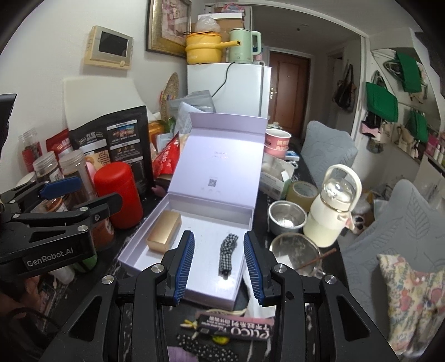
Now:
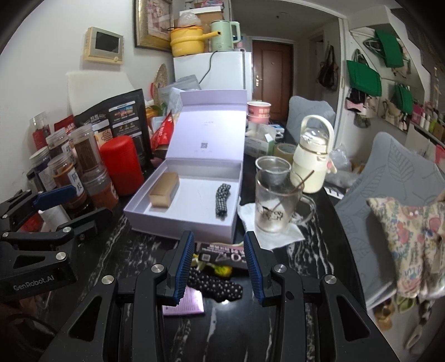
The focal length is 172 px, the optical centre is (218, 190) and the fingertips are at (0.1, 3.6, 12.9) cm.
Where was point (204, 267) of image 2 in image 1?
[201, 332]
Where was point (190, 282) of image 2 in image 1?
[187, 347]
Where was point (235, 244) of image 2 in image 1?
[235, 311]
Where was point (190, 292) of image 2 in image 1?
[186, 355]
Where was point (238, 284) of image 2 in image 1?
[235, 353]
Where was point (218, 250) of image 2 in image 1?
[218, 324]
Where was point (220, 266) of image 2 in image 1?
[218, 336]
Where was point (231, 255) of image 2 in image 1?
[231, 329]
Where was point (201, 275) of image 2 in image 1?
[199, 346]
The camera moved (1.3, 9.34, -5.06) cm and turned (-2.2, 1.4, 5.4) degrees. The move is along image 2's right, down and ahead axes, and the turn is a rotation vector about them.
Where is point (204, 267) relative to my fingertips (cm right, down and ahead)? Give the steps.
In image 1: (201, 332)
Lens distortion: too large to triangulate
Estimated depth: about 26.2 cm
Right of the camera: about -2.5 cm
Down from the camera: about 12.8 cm
Offset = (right, down, depth) - fingertips = (-2.5, 12.8, 26.2) - (0.1, 3.6, 12.9) = (-2.6, 9.2, 13.3) cm
Between the fingers? no
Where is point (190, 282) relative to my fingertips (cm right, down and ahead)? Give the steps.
In image 1: (187, 347)
Lens distortion: too large to triangulate
Estimated depth: about 22.4 cm
Right of the camera: about -4.1 cm
Down from the camera: about 13.6 cm
Offset = (right, down, depth) - fingertips = (-4.1, 13.6, 22.4) - (0.1, 3.6, 12.9) = (-4.2, 10.0, 9.5) cm
Between the fingers? no
